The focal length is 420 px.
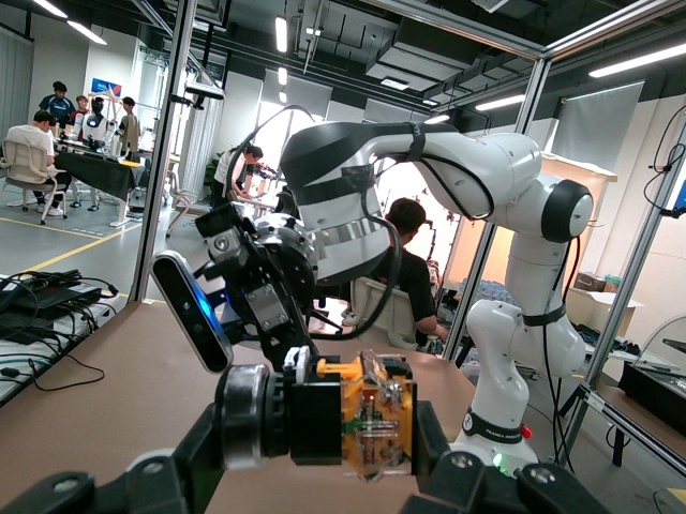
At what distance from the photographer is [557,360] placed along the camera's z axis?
0.822 meters

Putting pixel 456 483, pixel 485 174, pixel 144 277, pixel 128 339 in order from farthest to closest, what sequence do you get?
pixel 144 277 > pixel 128 339 > pixel 485 174 > pixel 456 483

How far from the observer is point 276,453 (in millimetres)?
136

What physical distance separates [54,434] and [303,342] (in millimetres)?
643

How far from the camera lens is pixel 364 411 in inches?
5.37

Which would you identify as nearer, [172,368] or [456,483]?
[456,483]

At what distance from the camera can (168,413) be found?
34.50 inches

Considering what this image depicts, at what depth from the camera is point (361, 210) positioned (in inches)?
17.71

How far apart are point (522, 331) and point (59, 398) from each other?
0.958 m

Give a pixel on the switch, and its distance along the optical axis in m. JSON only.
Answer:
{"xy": [369, 416], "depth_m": 0.136}

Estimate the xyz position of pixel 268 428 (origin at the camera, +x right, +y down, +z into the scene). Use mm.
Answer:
(-25, 55, 135)

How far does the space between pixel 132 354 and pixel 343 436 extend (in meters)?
1.096

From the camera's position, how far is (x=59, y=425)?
2.509 ft

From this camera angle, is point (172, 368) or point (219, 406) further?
point (172, 368)

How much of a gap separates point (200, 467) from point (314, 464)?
36 millimetres

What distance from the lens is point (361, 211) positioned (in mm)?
450

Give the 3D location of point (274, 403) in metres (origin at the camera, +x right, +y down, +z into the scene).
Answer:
(-0.024, 0.047, 0.138)

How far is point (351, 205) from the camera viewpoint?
0.447 m
